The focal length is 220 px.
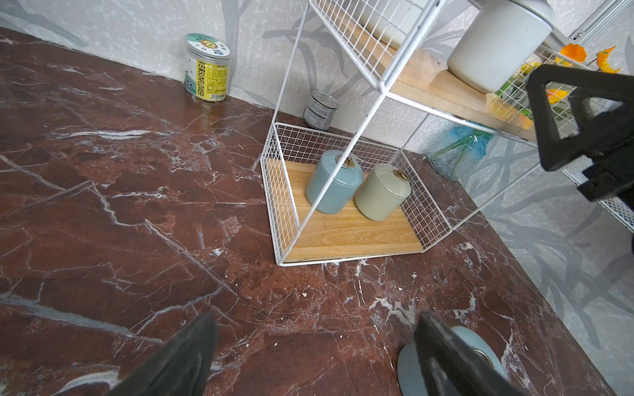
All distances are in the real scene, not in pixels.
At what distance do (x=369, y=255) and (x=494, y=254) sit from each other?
413 millimetres

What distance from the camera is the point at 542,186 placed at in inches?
24.79

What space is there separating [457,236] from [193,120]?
2.061ft

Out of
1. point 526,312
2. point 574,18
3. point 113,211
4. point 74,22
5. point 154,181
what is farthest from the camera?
point 574,18

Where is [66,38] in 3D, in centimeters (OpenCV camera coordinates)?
(-44.5, -26.6, 39.6)

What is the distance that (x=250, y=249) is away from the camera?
30.2 cm

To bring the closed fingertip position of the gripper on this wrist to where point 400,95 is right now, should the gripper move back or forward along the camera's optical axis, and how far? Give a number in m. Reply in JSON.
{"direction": "forward", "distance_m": 0.060}

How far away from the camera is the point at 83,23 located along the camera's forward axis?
1.288ft

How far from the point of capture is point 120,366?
189 millimetres

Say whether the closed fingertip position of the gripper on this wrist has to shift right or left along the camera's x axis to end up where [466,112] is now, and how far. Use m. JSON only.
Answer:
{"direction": "right", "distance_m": 0.129}

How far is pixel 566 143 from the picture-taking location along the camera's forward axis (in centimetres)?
16.1

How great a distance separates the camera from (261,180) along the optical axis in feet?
1.270

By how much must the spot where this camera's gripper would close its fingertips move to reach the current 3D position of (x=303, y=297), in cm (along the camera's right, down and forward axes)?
(-1.6, 7.4, 19.7)

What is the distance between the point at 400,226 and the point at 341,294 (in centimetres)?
20.2

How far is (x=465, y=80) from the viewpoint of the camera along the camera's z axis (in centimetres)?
27.8

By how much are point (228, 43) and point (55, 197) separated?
15.08 inches

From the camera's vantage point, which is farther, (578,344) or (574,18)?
(574,18)

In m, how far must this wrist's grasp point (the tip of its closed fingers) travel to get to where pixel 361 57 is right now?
0.174

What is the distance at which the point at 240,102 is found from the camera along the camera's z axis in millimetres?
500

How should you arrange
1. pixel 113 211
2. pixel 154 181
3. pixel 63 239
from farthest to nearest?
pixel 154 181 > pixel 113 211 > pixel 63 239

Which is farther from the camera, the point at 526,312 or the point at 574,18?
the point at 574,18

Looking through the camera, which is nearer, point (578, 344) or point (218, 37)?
point (218, 37)

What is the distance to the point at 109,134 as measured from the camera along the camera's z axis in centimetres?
31.8

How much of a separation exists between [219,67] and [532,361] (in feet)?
2.492

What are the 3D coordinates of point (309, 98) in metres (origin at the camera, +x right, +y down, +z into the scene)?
(-0.014, -0.240, 0.578)

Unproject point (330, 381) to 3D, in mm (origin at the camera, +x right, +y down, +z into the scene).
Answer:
(17, 193, 246)

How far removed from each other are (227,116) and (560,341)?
812mm
